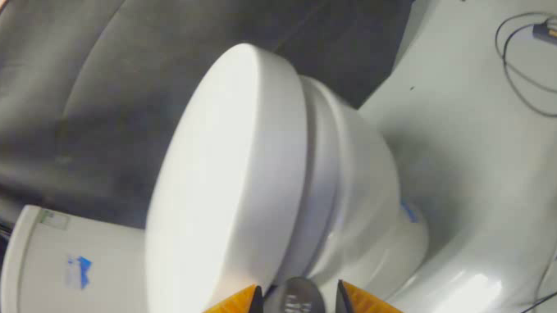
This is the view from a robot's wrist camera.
Q1. What is the depth value of the pale grey floor at <488, 152>?
A1. Approximately 0.410 m.

Q2. Depth check: is the black cloth wall at <193, 5> in front of the surface at <477, 266> from the camera's point of view? (Y/N)
A2. N.

Q3. Estimate the camera's range to the surface at <189, 24>.
A3. Approximately 0.513 m.

Q4. Using depth, how far is the black cloth wall at <193, 5> from the pale grey floor at <488, 152>?
A4. Approximately 0.707 m.

Q5. Tell me the distance between the camera and the surface at <391, 136>.
A5. Approximately 0.634 m.

Q6. farther from camera: the surface at <95, 159> than the surface at <476, 98>? (Y/N)
A6. Y.

Q7. Tell me how far into the scene the surface at <128, 56> sits, measured from the camera.
A7. Approximately 0.516 m.

